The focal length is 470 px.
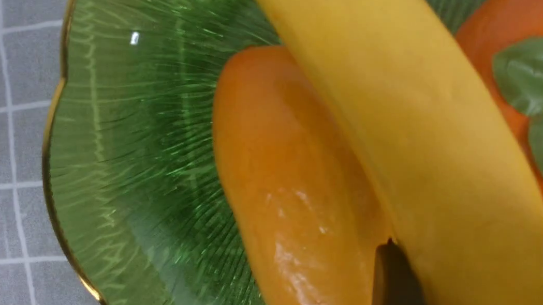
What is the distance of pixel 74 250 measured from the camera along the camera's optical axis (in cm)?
20.2

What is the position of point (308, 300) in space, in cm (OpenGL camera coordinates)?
(1.2, -4.6, -14.5)

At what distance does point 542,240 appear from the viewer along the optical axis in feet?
0.270

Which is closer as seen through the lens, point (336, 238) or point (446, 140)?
point (446, 140)

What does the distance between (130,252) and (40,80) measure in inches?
4.18

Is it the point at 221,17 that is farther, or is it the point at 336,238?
the point at 221,17

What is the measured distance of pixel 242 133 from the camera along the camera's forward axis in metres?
0.154

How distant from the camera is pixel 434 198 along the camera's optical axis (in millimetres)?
86

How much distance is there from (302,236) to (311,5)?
7.6cm

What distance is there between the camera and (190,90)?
225mm

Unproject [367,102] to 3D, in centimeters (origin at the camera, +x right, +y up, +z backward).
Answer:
(1.8, 1.0, -9.0)

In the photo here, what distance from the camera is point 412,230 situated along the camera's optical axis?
90 millimetres

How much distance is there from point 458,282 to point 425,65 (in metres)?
0.041

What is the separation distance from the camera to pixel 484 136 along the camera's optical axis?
0.275 ft

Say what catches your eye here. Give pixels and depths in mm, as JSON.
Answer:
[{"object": "banana", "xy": [409, 127], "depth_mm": 86}]

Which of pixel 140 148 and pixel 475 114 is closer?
pixel 475 114

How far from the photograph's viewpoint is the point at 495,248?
8.3 centimetres

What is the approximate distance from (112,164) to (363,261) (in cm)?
13.3
